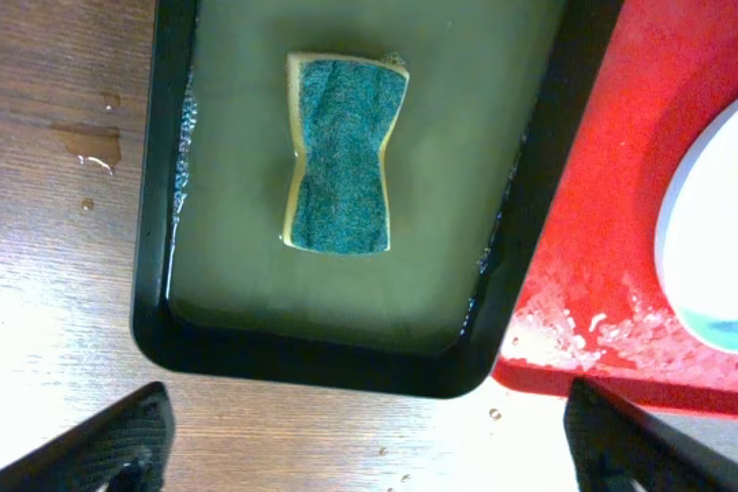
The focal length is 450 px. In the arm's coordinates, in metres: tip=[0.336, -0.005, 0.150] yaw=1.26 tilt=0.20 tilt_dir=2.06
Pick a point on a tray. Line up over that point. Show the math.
Tray: at (226, 350)
Where the gripper would land: (332, 235)
Gap right in the picture ~ -0.059 m
Gap up in the picture ~ -0.068 m
Picture right, in the arm's axes = (cos(yaw), sin(yaw)) = (cos(1.26), sin(1.26)) = (0.306, 0.952)
Picture up, in the arm's axes = (-sin(yaw), cos(yaw)) = (-0.952, 0.306)
Move = gap right * picture right + gap up * picture up = -0.059 * (0.306, 0.952) + (-0.068) * (-0.952, 0.306) = (0.047, -0.077) m
Goal = tip + move = (0.336, -0.005) + (0.047, -0.077) = (0.383, -0.082) m
Length of the move = sqrt(0.047**2 + (-0.077)**2) = 0.090 m
Already lined up (within 0.02 m)? 0.090 >= 0.02, so no
